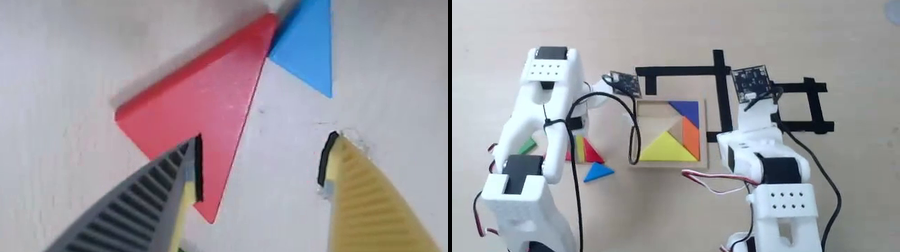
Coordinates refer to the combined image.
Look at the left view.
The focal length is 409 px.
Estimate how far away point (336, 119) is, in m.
0.177
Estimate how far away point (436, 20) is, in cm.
16.4
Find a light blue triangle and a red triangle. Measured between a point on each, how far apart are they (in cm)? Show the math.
Light blue triangle: pixel (308, 39), depth ≈ 15.3 cm
Red triangle: pixel (203, 103), depth ≈ 15.6 cm
Offset in the image plane ≈ 4.6 cm
Depth offset = 15.6 - 15.3 = 0.3 cm
Straight-line distance = √(offset in the image plane² + depth offset²) = √(4.6² + 0.3²) = 4.6 cm
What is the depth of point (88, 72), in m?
0.151
